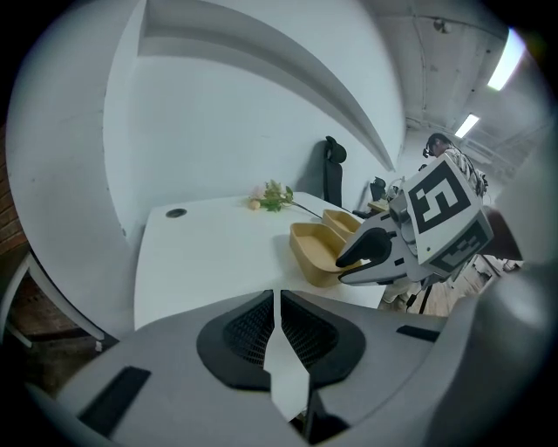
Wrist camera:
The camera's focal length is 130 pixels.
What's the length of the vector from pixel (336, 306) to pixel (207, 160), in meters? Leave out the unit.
0.616
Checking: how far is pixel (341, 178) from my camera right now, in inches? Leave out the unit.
43.7
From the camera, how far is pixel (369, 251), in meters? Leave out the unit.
0.181
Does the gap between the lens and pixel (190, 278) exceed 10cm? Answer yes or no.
Yes.
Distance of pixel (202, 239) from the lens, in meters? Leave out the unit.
0.287
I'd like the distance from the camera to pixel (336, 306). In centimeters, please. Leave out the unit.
7.3
